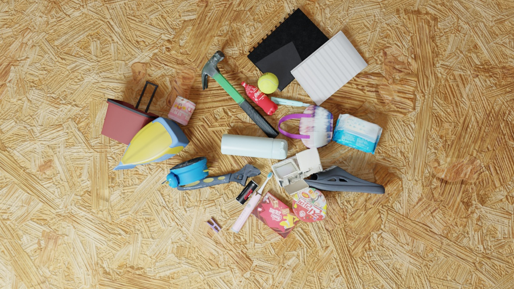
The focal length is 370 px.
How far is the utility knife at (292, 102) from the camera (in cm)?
119.1
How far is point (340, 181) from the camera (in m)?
1.088
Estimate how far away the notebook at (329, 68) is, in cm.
118.8
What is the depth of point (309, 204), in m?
1.074
